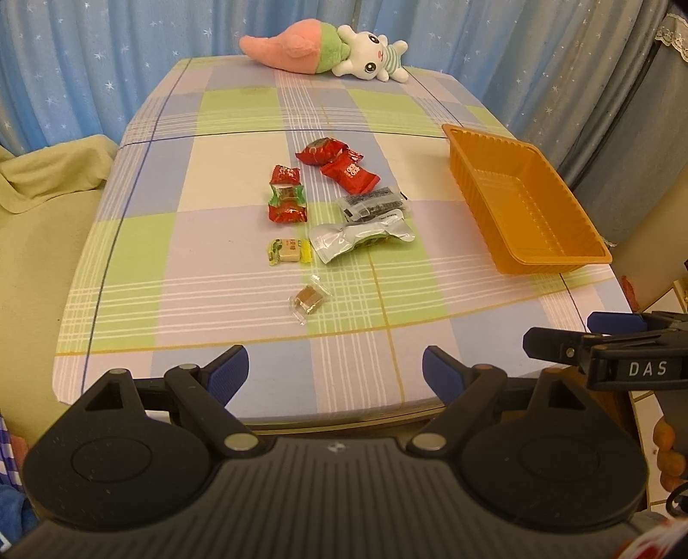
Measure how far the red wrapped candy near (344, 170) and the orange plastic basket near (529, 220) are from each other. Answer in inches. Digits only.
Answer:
12.1
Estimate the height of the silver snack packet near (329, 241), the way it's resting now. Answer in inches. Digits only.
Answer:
1.0
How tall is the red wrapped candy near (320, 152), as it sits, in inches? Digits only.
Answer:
1.3
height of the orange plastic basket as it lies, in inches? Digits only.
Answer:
2.5
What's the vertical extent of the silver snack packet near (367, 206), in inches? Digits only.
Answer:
0.8
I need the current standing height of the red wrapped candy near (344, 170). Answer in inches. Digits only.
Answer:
1.2
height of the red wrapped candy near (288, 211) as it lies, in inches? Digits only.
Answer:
0.7
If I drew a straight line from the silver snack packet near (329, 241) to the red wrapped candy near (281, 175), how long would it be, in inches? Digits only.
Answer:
4.9
